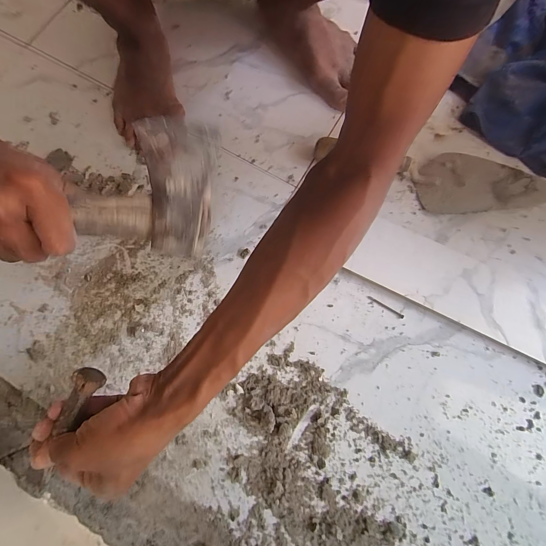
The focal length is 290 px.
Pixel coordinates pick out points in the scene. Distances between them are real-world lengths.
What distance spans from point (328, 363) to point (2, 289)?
0.449 meters

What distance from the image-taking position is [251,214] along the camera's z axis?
0.407m

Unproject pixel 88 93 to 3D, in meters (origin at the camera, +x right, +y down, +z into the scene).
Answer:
(-0.288, -0.280, 0.449)

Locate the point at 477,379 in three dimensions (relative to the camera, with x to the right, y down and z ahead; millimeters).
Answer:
(255, 132, 358)

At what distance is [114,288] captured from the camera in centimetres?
39.0

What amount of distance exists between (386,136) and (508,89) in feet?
1.223

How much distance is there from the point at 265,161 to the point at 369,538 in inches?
19.24

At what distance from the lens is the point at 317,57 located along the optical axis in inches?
16.95

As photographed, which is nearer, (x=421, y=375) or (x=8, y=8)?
(x=421, y=375)

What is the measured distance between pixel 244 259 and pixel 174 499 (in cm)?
30.1

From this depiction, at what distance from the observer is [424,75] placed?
17.4 cm

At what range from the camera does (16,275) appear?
0.395m

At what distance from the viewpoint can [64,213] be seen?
211 mm

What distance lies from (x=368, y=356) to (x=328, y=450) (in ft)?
0.399

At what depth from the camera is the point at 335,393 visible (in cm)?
35.8

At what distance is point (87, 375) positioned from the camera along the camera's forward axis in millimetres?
240

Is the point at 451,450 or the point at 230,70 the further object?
the point at 230,70

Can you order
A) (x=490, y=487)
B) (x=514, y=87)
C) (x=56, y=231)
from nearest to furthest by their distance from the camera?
(x=56, y=231), (x=490, y=487), (x=514, y=87)

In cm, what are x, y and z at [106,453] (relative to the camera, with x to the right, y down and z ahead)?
(-11.4, 12.4, 19.8)

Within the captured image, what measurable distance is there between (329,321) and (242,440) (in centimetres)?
18.1

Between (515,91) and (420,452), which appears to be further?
(515,91)

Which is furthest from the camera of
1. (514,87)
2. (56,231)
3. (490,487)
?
(514,87)

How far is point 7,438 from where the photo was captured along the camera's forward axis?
1.023 feet
